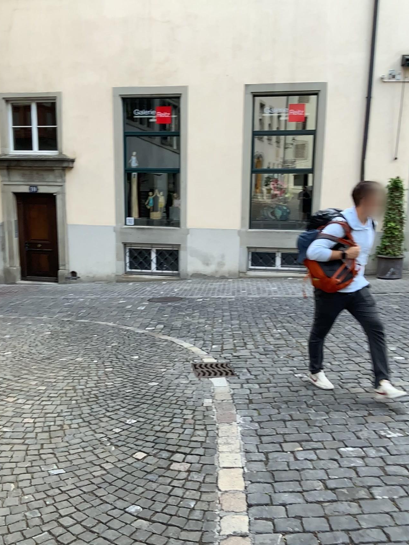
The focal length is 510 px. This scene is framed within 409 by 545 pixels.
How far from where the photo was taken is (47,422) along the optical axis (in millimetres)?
3581

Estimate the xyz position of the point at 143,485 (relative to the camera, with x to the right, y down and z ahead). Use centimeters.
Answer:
(-33, 115, 275)

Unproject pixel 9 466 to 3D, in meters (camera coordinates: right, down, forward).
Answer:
(-1.13, 1.12, 2.94)

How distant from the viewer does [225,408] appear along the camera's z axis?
12.8 feet

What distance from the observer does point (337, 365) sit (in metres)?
4.80

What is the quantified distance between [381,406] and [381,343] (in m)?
0.50

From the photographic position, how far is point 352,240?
3.96 m

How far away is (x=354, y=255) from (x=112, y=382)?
234 centimetres

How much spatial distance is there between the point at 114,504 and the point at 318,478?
1.11 meters

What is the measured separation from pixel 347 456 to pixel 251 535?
3.25ft

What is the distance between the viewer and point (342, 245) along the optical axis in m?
3.92

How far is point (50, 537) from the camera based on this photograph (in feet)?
7.48

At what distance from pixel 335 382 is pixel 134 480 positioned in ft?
7.17

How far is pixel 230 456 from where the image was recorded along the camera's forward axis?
3.09 metres

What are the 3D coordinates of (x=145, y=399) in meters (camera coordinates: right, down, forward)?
(-0.47, 1.02, 4.11)

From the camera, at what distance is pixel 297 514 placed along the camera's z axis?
2.45m

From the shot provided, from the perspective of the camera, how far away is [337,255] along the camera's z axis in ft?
12.9
